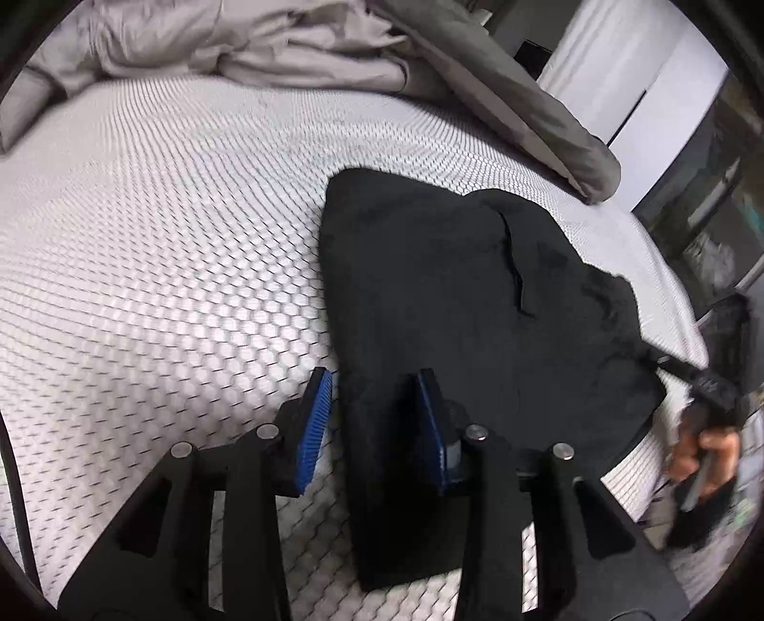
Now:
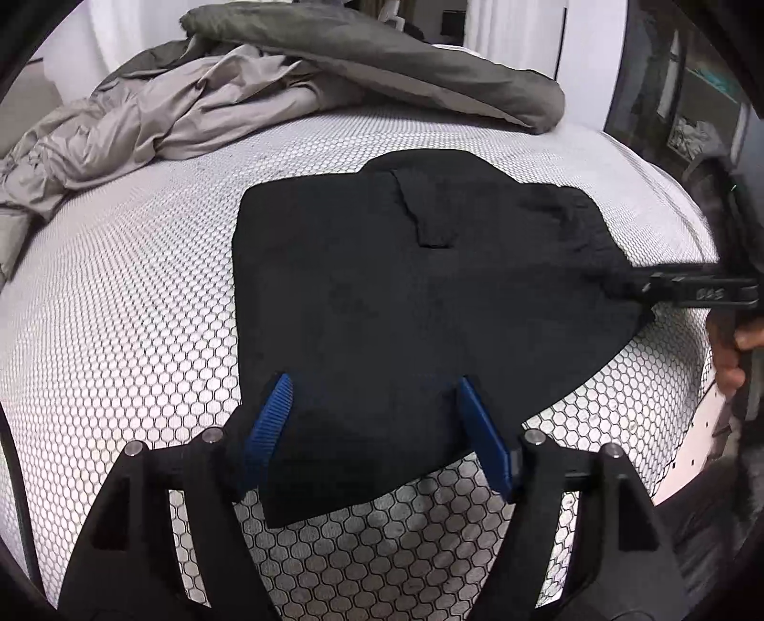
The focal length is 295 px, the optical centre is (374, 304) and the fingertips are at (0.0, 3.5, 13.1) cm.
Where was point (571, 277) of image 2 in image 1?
[605, 362]
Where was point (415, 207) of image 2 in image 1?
[520, 267]
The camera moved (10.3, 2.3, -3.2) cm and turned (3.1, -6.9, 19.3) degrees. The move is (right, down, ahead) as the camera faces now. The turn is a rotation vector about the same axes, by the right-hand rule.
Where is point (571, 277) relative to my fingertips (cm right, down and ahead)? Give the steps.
Match in image 1: (605, 362)
Lens distortion: too large to triangulate
Depth by eye ≈ 21.5 cm
Right of the camera ≈ 17.1 cm
Down from the camera ≈ -2.4 cm
From the fingertips = (right, down, depth) − fingertips = (17.1, -2.4, 21.5) − (0.0, 3.5, 13.1) = (17.1, -5.9, 8.4) cm
Would the fingertips close on that exact spot? no
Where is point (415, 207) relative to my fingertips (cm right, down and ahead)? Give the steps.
Match in image 1: (520, 267)
Lens distortion: too large to triangulate
Depth by eye ≈ 25.9 cm
Right of the camera ≈ 3.7 cm
Down from the camera ≈ -9.0 cm
From the fingertips = (right, down, depth) − fingertips = (3.7, -9.0, 25.9) − (0.0, 3.5, 13.1) = (3.7, -12.5, 12.8) cm
Would the fingertips close on that exact spot? no
